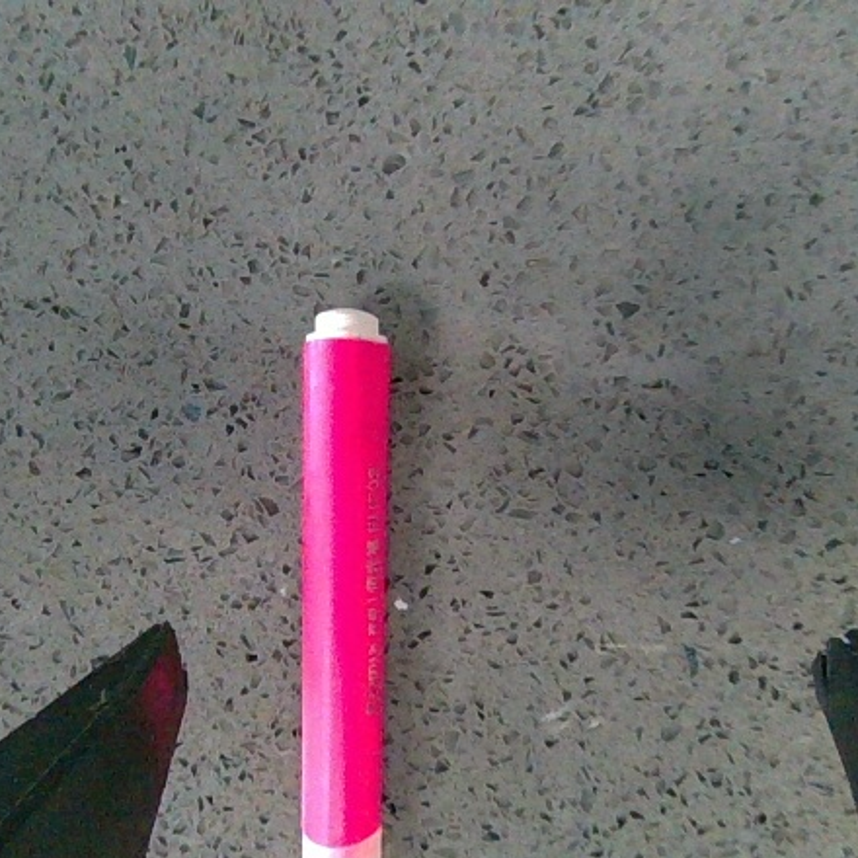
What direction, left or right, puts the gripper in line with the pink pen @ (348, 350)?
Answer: left
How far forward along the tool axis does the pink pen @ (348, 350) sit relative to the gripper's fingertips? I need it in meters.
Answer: 0.056 meters
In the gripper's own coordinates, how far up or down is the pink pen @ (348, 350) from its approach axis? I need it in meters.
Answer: up 0.020 meters
